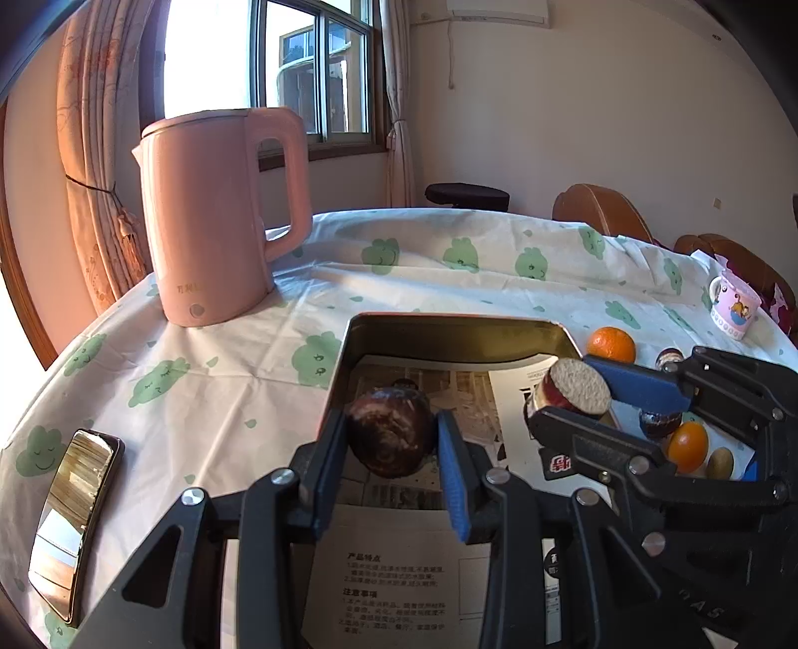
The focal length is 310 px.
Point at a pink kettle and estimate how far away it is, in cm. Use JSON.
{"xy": [212, 251], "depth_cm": 24.6}
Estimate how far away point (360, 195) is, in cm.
183.5
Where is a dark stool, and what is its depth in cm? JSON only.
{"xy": [458, 194], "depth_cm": 179.1}
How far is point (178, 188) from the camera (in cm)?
19.8
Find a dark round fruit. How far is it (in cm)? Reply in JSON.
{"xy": [389, 422], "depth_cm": 10.9}
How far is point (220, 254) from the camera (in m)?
0.253
